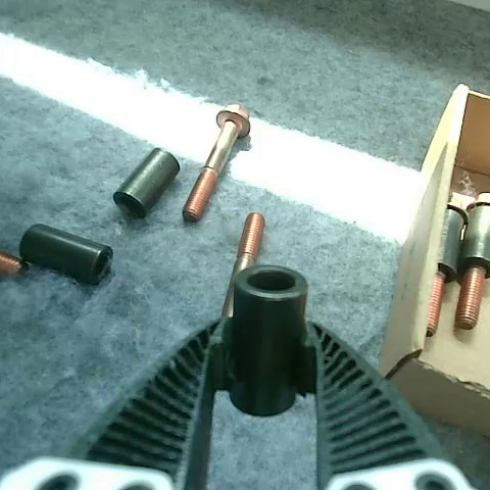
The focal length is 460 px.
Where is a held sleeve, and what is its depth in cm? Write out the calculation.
Location: (266, 307)
Edge pixels: (261, 416), (273, 266)
Size in the image = sqrt((273 - 261)^2 + (416 - 266)^2) = 150 px
Physical size: about 3.9 cm
Distance = focal length * physical size / size in the image = 460 * 3.9 / 150 = 12.0 cm
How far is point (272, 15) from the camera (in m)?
0.338
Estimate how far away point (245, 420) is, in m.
0.178
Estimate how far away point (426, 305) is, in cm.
15.7
